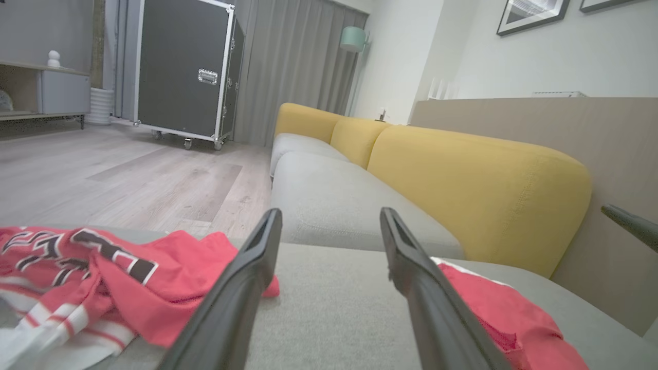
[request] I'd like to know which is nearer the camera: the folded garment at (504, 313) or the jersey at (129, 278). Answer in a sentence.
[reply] Of the folded garment at (504, 313) and the jersey at (129, 278), the shallower in depth is the jersey.
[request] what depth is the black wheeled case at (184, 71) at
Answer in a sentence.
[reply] From where the picture was taken, the black wheeled case at (184, 71) is about 2.16 m away.
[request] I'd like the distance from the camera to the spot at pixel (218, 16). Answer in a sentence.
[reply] The camera sees the spot at pixel (218, 16) at a depth of 2.07 m.
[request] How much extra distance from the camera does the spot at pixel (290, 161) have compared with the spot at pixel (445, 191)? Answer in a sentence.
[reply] The depth of the spot at pixel (290, 161) exceeds that of the spot at pixel (445, 191) by 0.37 m.
